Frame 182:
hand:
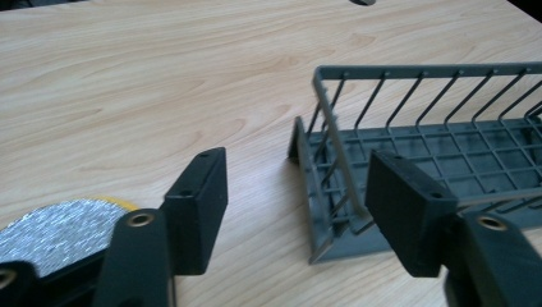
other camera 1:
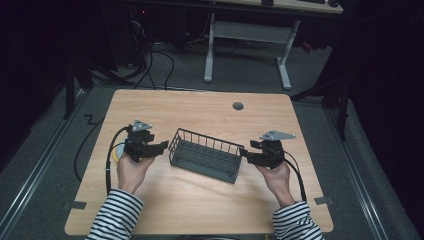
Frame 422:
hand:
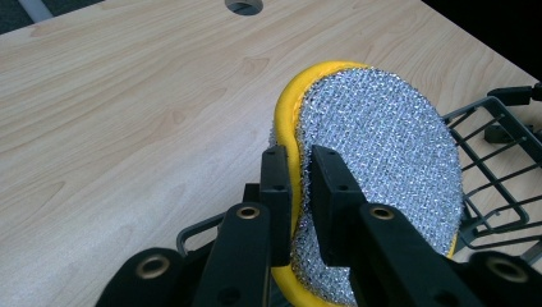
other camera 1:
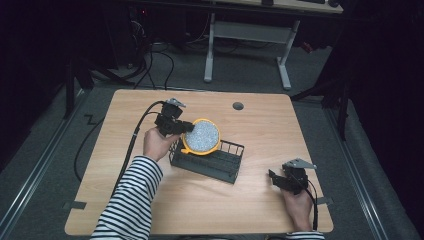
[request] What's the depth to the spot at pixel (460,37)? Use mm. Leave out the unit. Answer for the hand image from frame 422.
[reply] 407
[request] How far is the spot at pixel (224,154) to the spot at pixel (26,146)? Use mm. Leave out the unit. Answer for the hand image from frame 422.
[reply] 161
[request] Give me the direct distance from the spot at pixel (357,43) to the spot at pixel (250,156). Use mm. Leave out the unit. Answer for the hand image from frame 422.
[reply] 222
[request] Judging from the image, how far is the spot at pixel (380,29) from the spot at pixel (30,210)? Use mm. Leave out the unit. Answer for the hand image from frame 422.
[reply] 429
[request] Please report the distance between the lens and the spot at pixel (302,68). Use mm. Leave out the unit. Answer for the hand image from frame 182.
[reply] 314
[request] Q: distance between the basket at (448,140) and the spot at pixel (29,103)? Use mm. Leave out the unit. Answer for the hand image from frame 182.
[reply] 388
